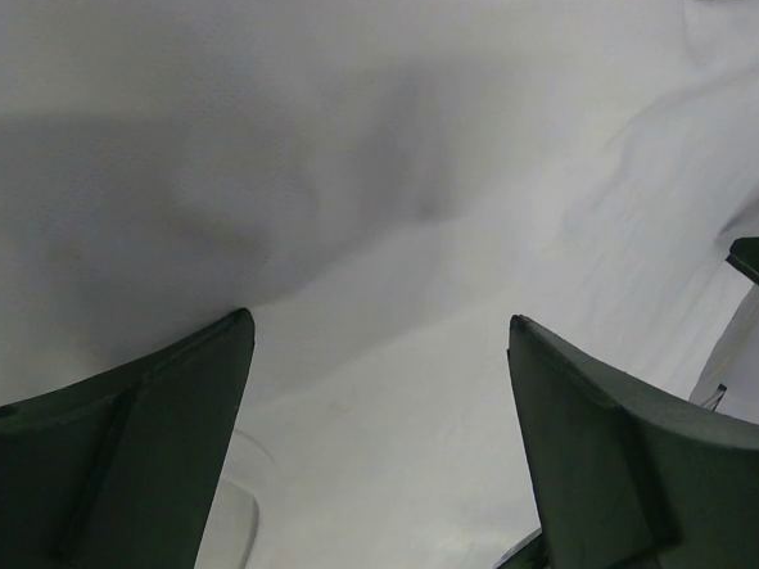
How far forward is the white cloth seen at (391, 174), measured from the fingertips along where the gripper points?
=> Close to 1.5 in.
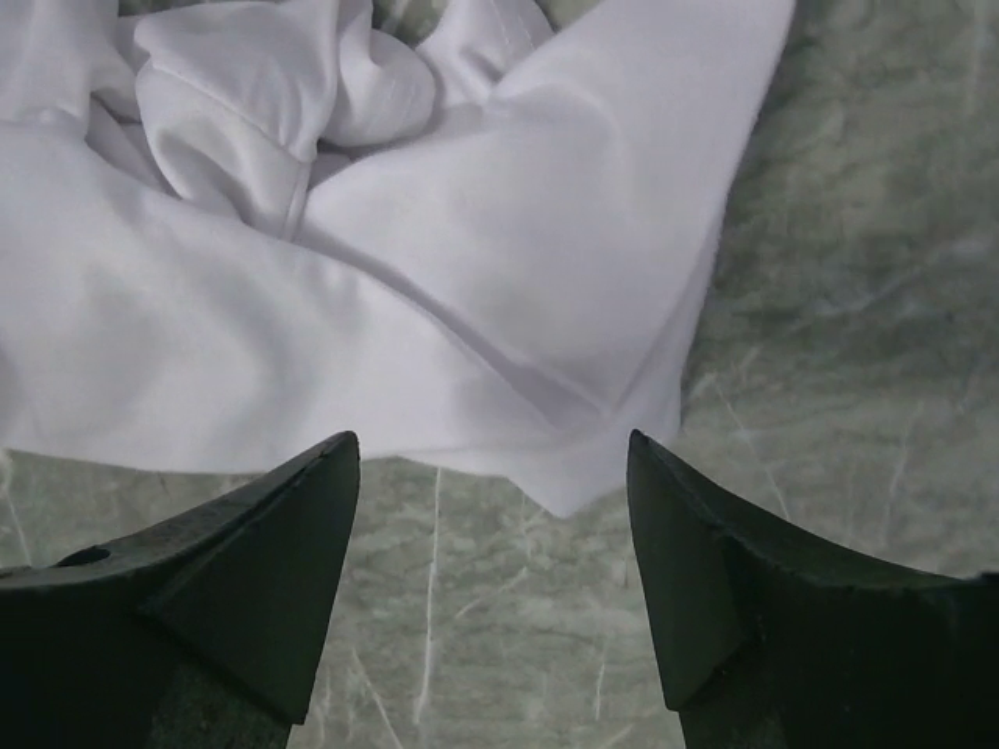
How far forward is the white cloth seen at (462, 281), measured from the fingertips along where the gripper points?
=> Close to 1.7 in.
